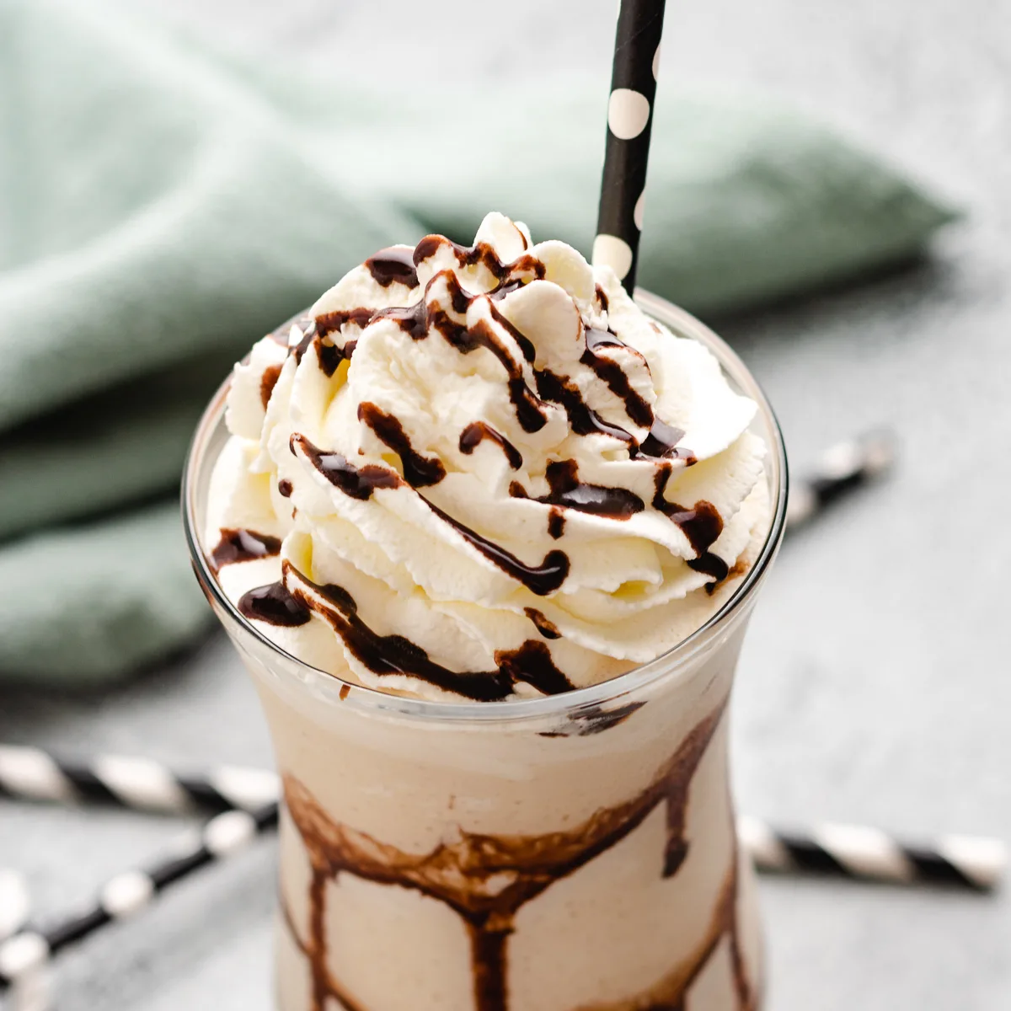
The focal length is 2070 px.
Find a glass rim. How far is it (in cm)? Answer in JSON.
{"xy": [565, 698], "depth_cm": 25.8}
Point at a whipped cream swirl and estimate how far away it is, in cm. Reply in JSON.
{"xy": [481, 476], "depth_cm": 26.1}
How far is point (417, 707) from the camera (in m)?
0.258
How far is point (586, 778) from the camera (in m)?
0.278
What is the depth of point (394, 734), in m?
0.268
